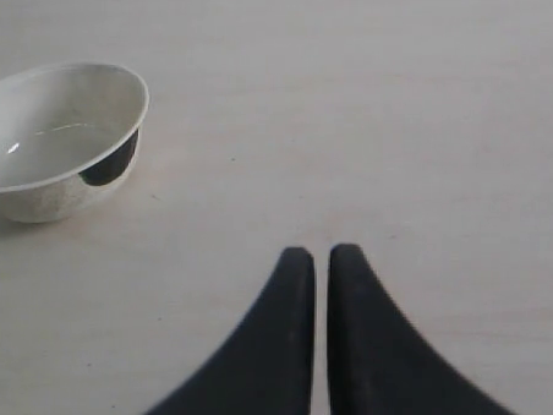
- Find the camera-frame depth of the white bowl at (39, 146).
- From the lens, the white bowl is about 409 millimetres away.
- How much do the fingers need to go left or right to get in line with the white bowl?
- The horizontal offset in the image from the tool tip to the white bowl is 187 millimetres left.
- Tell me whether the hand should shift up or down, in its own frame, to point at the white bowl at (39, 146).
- To aim directly at the white bowl at (39, 146), the end effector must shift, in its own frame, down.
